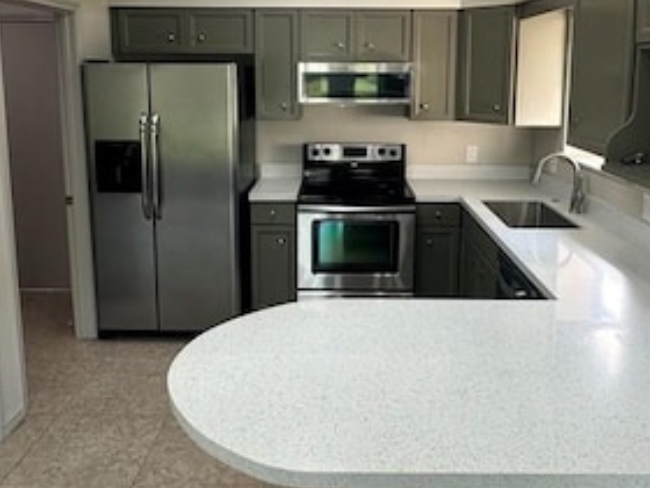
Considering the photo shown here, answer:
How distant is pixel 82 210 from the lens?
3.72 m

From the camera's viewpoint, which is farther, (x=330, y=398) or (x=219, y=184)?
(x=219, y=184)

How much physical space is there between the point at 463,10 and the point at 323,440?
318 cm

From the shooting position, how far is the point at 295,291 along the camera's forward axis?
3902mm

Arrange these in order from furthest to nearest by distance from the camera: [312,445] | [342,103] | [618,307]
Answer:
[342,103]
[618,307]
[312,445]

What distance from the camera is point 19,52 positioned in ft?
14.3

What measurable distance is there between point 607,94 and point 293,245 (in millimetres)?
2109

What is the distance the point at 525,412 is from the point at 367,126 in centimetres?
303

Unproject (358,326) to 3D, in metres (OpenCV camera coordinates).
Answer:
(0.10, 0.22, 1.81)

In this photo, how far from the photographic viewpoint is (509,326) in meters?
1.83

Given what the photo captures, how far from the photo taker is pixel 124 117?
3.52m

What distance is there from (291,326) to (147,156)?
2.14m

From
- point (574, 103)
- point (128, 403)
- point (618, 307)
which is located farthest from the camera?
point (128, 403)

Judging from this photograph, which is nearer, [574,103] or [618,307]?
[618,307]

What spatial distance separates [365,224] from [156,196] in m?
1.25

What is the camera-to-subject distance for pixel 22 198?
4639mm

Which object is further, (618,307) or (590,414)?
(618,307)

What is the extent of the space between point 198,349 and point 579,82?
6.38ft

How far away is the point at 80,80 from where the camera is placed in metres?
3.46

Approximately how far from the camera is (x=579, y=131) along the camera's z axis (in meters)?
2.58

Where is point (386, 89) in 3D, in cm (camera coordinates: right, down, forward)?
(40, -102, 383)

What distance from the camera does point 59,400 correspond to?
3.31 m

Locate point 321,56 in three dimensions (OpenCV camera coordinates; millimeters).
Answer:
(-18, -1235, 3841)
